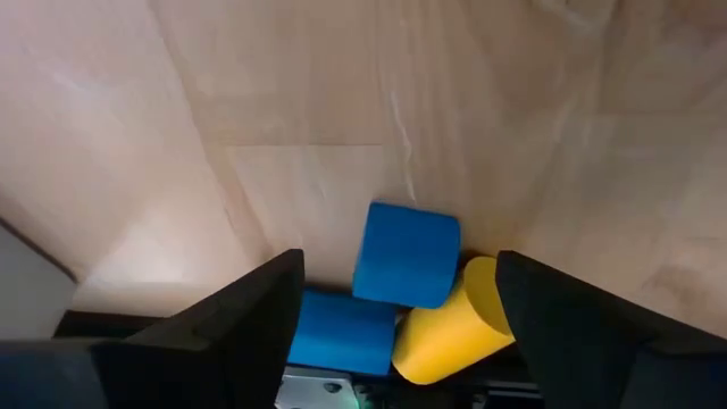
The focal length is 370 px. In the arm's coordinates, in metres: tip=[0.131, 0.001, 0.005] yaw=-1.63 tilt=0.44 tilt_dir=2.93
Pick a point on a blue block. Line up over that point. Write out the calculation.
Blue block: at (404, 273)
Spot straight below the gripper: (400, 254)
Error right in the picture ≈ 0.001 m
Error up in the picture ≈ -0.005 m
Picture right, in the arm's axes = (cos(yaw), sin(yaw)) = (cos(-1.63), sin(-1.63)) = (-0.059, -0.998)
Picture up, in the arm's axes = (-sin(yaw), cos(yaw)) = (0.998, -0.059)
Move = error right × picture right + error up × picture up = 0.001 × (-0.059, -0.998) + (-0.005) × (0.998, -0.059) = (-0.005, -0.001) m
Target = tip + move = (0.131, 0.001) + (-0.005, -0.001) = (0.126, 0.000) m
Distance to move = √((-0.005)² + (-0.001)²) = 0.005 m
Lined up before the move (within 0.02 m)? 0.005 < 0.02, so yes
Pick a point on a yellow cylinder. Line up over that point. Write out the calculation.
Yellow cylinder: at (452, 334)
Spot straight below the gripper: (400, 254)
Error right in the picture ≈ 0.020 m
Error up in the picture ≈ -0.031 m
Picture right, in the arm's axes = (cos(yaw), sin(yaw)) = (cos(-1.63), sin(-1.63)) = (-0.059, -0.998)
Picture up, in the arm's axes = (-sin(yaw), cos(yaw)) = (0.998, -0.059)
Move = error right × picture right + error up × picture up = 0.020 × (-0.059, -0.998) + (-0.031) × (0.998, -0.059) = (-0.032, -0.018) m
Target = tip + move = (0.131, 0.001) + (-0.032, -0.018) = (0.099, -0.017) m
Distance to move = √((-0.032)² + (-0.018)²) = 0.037 m
Lined up before the move (within 0.02 m)? 0.037 ≥ 0.02, so no
